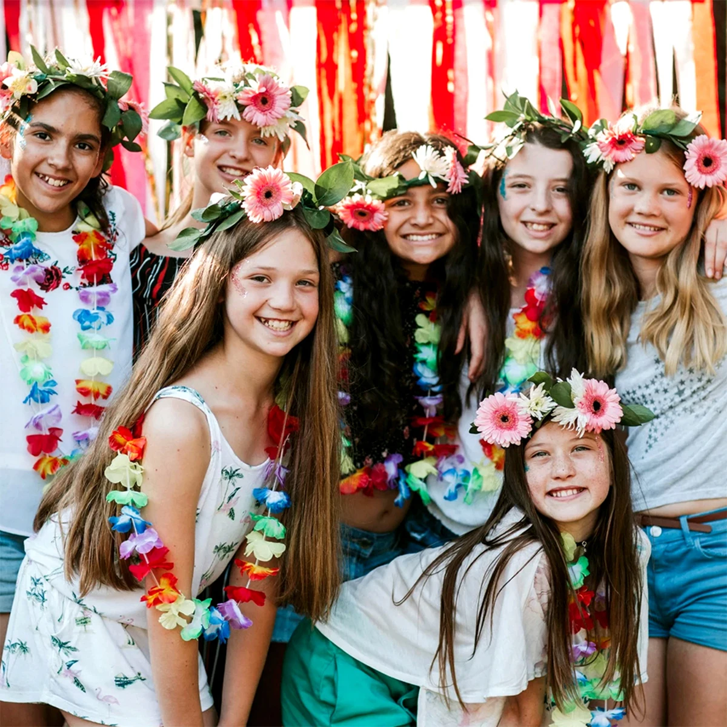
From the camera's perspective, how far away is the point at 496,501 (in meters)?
3.14

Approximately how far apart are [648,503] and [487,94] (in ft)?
6.84

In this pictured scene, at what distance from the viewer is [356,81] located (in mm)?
4230

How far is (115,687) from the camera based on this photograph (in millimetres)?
2529

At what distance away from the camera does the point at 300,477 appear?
2.71m

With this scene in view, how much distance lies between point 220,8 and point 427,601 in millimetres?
2877

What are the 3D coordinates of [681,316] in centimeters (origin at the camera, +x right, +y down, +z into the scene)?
(109, -16, 311)

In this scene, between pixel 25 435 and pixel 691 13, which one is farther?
pixel 691 13

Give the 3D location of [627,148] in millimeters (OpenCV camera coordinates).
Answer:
(922, -751, 3178)

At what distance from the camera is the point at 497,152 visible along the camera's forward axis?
3475 millimetres

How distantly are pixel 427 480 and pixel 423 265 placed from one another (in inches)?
32.9

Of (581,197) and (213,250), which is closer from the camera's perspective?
(213,250)

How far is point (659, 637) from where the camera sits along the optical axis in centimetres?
305

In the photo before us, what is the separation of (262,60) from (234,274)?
76.1 inches

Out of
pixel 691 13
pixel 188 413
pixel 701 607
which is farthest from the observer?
pixel 691 13

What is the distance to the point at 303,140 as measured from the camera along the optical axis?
13.2 feet

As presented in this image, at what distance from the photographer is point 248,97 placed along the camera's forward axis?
11.1ft

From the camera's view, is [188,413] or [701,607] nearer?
[188,413]

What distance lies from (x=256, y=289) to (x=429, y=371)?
1.00 metres

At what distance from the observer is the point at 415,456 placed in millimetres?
3424

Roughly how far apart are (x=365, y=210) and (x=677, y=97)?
177cm

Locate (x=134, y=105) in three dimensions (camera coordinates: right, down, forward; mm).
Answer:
(-816, -917, 3244)

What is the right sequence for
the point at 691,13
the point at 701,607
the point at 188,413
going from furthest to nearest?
the point at 691,13 > the point at 701,607 > the point at 188,413
